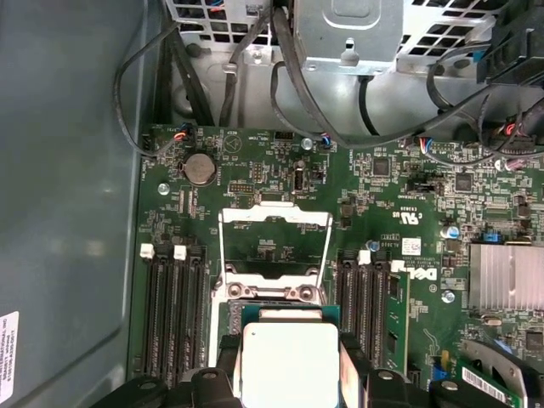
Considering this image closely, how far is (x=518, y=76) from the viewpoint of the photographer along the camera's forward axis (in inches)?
7.01

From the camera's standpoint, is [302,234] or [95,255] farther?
[302,234]

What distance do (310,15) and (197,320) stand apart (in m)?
0.19

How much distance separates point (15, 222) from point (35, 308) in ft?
0.12

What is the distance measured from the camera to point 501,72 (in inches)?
6.93

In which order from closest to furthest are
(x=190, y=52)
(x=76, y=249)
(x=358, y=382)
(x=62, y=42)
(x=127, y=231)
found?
(x=358, y=382) < (x=62, y=42) < (x=76, y=249) < (x=127, y=231) < (x=190, y=52)

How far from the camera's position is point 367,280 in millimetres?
221

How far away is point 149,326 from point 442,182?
220 millimetres

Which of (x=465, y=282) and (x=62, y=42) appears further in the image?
(x=465, y=282)

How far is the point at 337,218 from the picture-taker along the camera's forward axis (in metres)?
0.23

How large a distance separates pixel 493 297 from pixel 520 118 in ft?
0.39

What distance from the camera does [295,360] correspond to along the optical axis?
145 millimetres

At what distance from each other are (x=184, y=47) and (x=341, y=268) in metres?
0.19

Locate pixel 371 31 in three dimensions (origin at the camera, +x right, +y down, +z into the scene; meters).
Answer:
(0.045, -0.079, 0.150)

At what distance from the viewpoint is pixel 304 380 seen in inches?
5.70

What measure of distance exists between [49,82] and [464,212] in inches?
9.71

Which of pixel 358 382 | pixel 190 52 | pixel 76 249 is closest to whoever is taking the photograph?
pixel 358 382

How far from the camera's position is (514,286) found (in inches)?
8.59

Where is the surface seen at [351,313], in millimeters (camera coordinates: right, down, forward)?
(53, 70, 221)

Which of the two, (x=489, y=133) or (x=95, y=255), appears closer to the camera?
(x=95, y=255)

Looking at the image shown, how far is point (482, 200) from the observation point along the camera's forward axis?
231 millimetres

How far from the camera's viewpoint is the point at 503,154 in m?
0.21

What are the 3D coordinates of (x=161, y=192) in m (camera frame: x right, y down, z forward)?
(-0.072, -0.010, 0.224)
